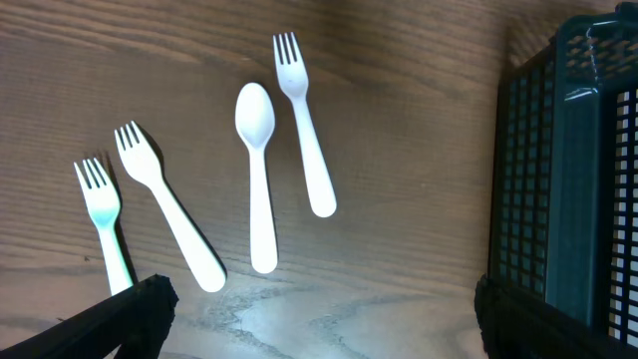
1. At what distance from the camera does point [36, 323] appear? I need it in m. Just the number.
0.263
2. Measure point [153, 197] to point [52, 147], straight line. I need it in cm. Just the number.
9.3
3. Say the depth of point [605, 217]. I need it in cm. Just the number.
29.2
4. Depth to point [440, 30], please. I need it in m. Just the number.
0.299
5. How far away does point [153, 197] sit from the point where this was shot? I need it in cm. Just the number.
27.4
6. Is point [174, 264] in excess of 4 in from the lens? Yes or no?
yes
